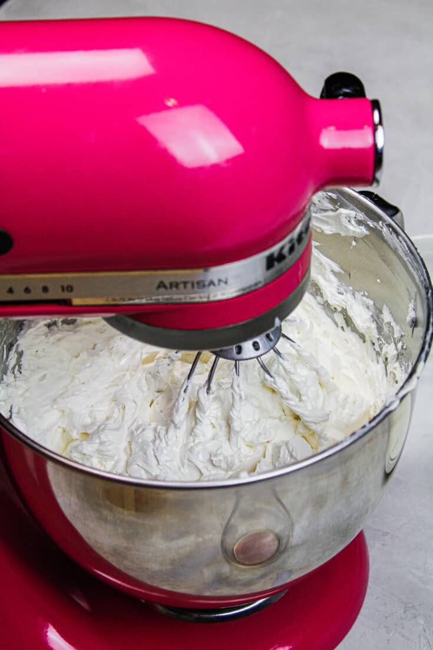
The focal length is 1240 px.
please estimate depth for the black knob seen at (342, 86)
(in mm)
694
